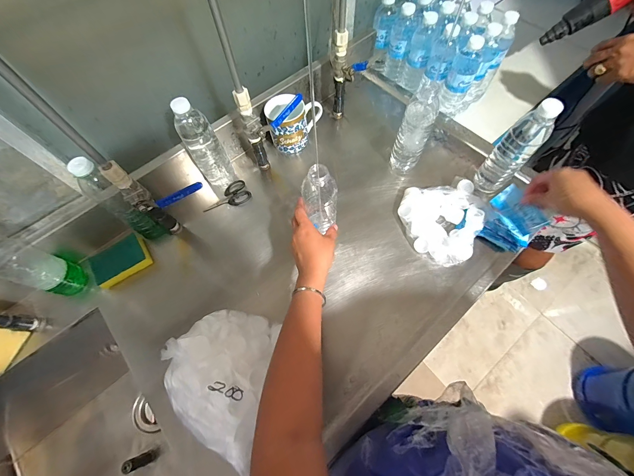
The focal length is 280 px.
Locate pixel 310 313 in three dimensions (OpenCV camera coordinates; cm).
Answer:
(-0.9, 10.6, 38.9)

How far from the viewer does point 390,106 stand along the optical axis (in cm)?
86.5

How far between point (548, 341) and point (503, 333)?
0.699 feet

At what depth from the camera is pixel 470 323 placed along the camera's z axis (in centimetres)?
133.9

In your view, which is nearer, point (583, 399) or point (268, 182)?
point (268, 182)

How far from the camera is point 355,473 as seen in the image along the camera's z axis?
289 millimetres

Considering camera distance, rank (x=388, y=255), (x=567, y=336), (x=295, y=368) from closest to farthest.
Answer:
1. (x=295, y=368)
2. (x=388, y=255)
3. (x=567, y=336)

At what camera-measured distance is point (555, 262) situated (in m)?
1.411

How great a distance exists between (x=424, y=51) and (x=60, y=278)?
0.933m

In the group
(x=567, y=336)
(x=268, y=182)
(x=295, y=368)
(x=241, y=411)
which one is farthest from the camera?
(x=567, y=336)

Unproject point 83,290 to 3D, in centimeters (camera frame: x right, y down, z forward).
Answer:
(-47.9, 10.8, 56.9)

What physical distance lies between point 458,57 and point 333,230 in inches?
20.20

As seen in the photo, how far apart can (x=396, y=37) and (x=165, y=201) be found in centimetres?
68.1

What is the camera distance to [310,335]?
371 millimetres

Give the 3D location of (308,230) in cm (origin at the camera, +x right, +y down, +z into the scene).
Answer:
(-1.4, -1.2, 46.4)

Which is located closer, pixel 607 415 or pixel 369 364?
pixel 369 364

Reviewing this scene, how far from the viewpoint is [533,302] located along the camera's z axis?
138.3 cm

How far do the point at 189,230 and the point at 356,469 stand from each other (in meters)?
0.544

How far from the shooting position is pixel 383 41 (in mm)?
729

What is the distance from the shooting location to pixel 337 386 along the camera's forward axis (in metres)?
0.476

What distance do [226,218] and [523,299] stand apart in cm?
149.1

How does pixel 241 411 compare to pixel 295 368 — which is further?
pixel 241 411

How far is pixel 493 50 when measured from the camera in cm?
65.0
